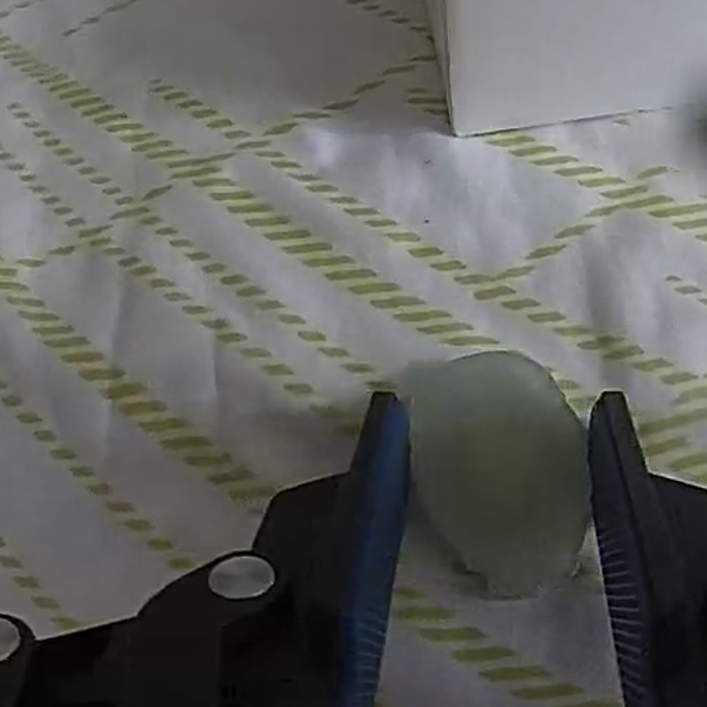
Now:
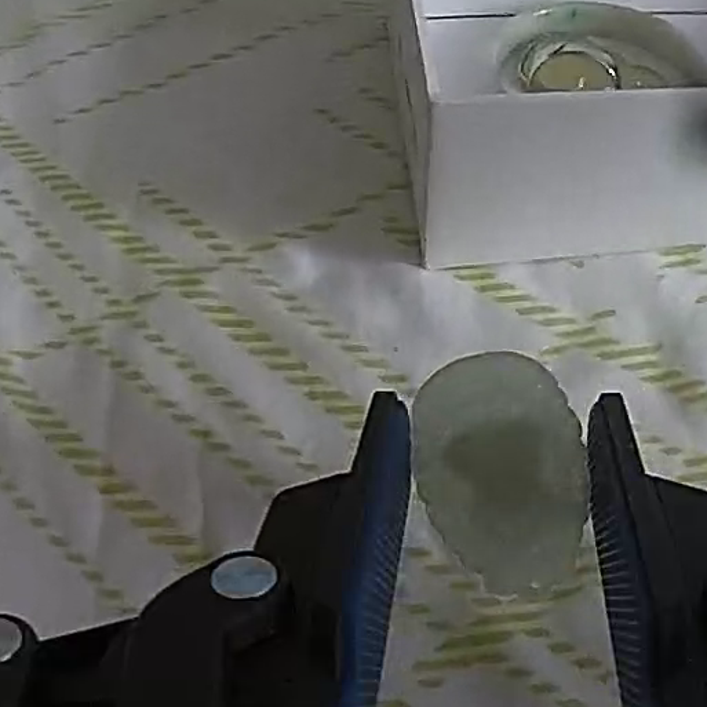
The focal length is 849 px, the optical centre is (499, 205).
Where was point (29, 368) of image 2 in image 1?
[36, 276]
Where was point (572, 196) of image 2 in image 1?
[608, 42]
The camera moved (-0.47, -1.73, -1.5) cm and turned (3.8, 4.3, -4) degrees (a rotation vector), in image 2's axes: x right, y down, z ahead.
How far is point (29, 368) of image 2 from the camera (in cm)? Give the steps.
Same point in image 1: (36, 276)
Lens distortion: too large to triangulate
Depth ~ 15.4 cm
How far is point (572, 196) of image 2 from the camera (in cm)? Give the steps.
Same point in image 1: (608, 42)
Lens distortion: small
Corrected for the turn = (608, 42) rotated by (-3.8, -4.3, 4) degrees = (552, 106)
Shift in y = 106 - 196 = -90 px
Pixels from centre = 106 - 205 = -99 px
Depth = (focal length * move down - pixels from centre * move ahead) / shift = (849 * (-1.73) - (-99) * (-1.5)) / (-90) = (-1468.77 - 148.5) / (-90) = -1617.27 / (-90) = 18.0 cm
